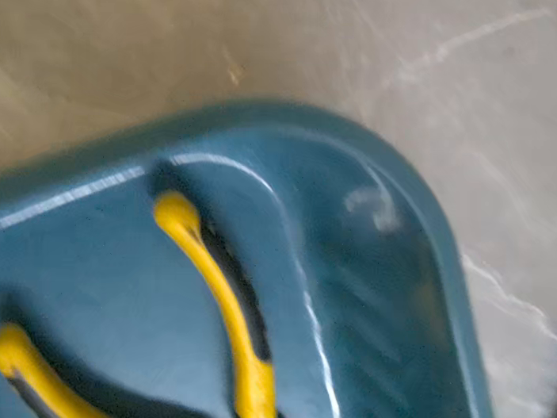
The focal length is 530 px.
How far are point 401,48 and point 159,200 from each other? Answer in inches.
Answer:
4in
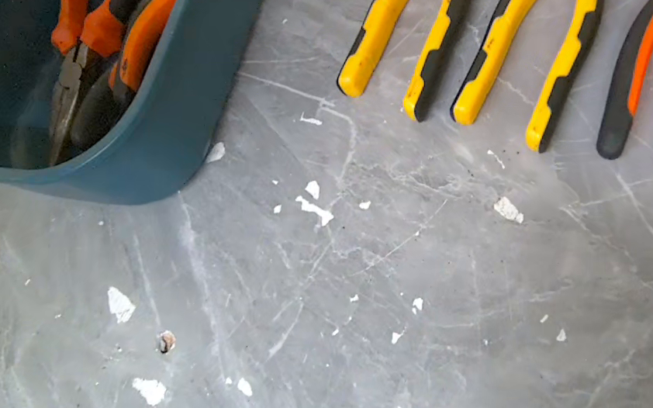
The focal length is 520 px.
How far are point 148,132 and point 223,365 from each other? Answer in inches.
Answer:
4in
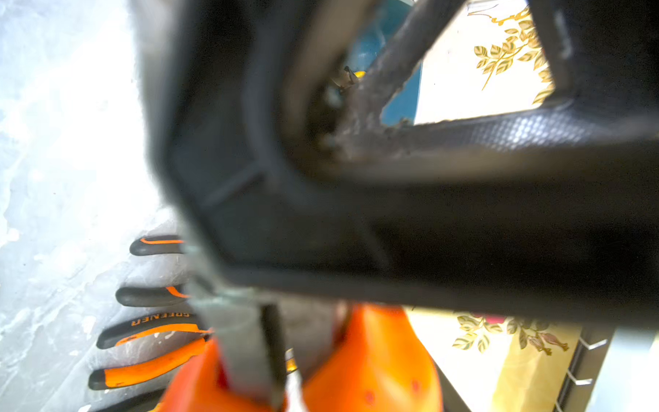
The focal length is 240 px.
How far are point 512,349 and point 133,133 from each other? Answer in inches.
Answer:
26in
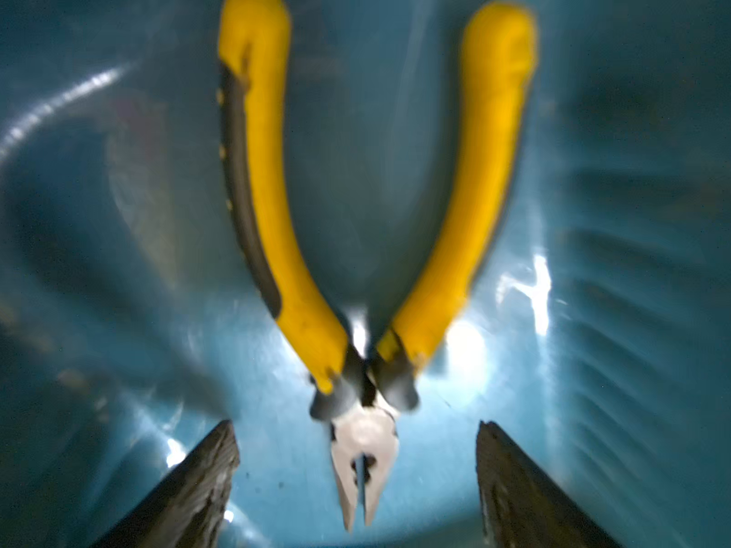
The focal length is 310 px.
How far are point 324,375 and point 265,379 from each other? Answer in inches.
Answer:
1in
